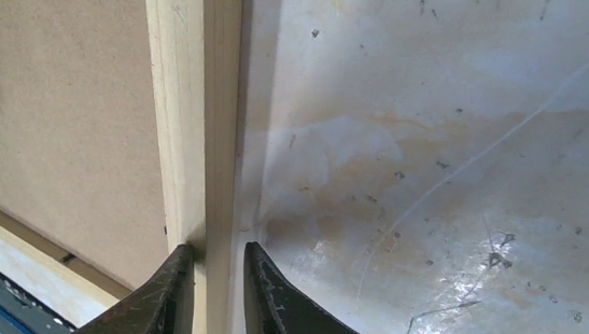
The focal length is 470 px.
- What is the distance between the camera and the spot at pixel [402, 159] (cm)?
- 10.9 cm
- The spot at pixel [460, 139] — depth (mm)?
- 100 mm
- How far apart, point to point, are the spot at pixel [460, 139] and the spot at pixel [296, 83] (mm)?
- 37 mm
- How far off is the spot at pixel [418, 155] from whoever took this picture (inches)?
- 4.2 in
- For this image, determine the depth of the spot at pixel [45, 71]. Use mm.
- 141 mm
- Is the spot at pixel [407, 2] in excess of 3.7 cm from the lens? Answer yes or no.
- yes
